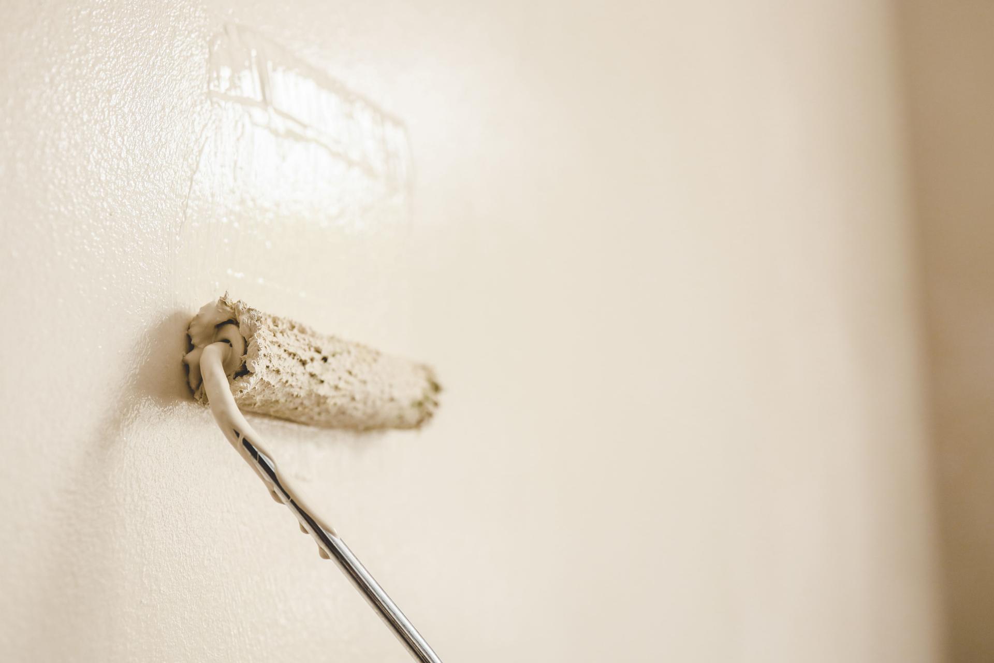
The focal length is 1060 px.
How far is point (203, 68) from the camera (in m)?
0.596
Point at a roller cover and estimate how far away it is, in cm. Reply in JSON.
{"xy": [312, 373], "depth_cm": 59.6}
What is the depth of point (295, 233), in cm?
65.1
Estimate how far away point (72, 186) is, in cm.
52.6
